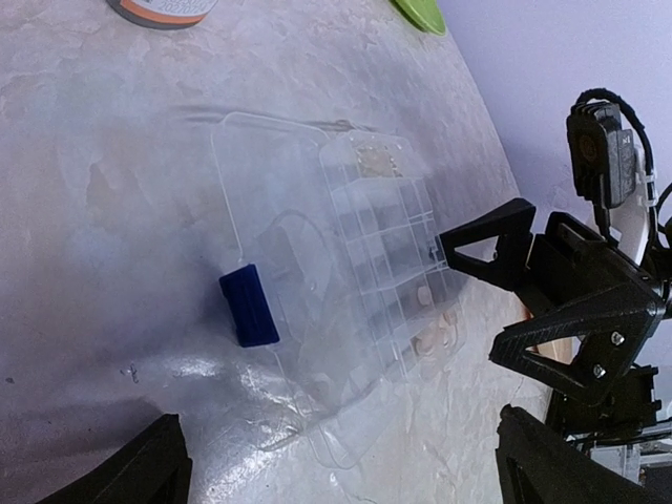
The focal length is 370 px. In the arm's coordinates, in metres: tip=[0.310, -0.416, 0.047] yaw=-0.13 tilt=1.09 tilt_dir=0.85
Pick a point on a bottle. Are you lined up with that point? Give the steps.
Bottle: pixel (162, 15)
Going straight down, the gripper lands at: (261, 426)
Error right in the picture ≈ -0.071 m
Error up in the picture ≈ 0.140 m
Picture right, in the arm's axes = (cos(yaw), sin(yaw)) = (cos(-0.13), sin(-0.13)) = (0.992, -0.130)
Picture up, in the arm's axes = (-sin(yaw), cos(yaw)) = (0.130, 0.992)
Move = error right * picture right + error up * picture up = -0.071 * (0.992, -0.130) + 0.140 * (0.130, 0.992) = (-0.052, 0.148) m
Target = tip + move = (0.310, -0.416) + (-0.052, 0.148) = (0.258, -0.268) m
Distance to move = sqrt((-0.052)^2 + 0.148^2) = 0.157 m
Lined up (within 0.02 m)? 0.157 >= 0.02, so no
